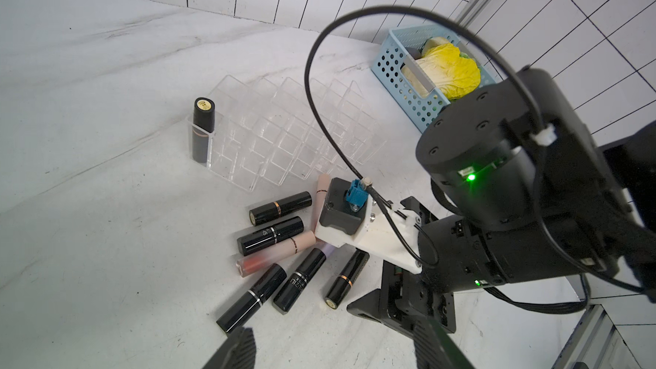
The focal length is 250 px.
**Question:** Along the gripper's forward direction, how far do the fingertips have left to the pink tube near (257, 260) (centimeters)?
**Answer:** Approx. 14.3 cm.

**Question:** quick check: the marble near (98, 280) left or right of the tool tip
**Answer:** Should be left.

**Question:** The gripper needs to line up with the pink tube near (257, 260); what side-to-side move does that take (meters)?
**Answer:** 0.066 m left or so.

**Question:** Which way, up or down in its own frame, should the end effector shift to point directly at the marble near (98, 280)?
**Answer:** The gripper should go down.

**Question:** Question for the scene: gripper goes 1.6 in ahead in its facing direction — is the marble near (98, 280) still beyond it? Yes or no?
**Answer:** yes

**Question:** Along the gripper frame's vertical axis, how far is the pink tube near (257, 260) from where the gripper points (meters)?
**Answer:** You'd move 0.091 m down.

